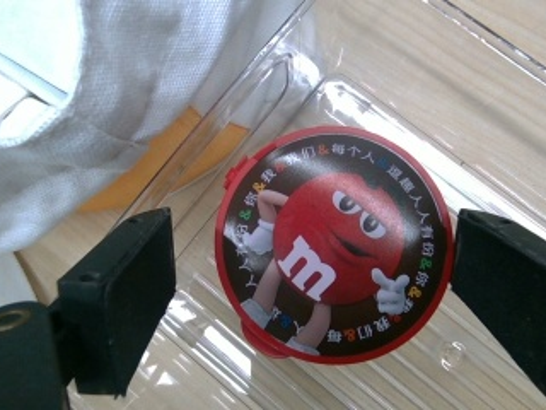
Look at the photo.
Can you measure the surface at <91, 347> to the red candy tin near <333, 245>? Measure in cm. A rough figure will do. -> 6 cm
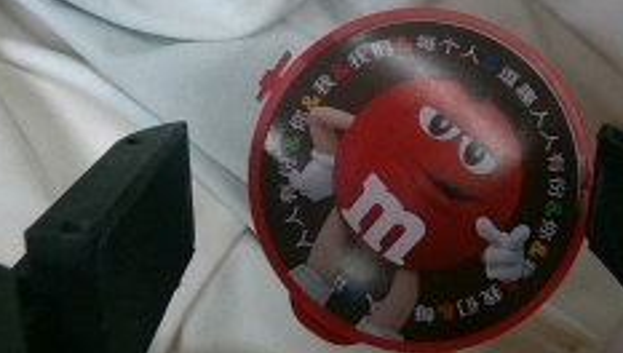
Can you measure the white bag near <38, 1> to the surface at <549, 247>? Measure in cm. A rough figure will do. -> 15 cm
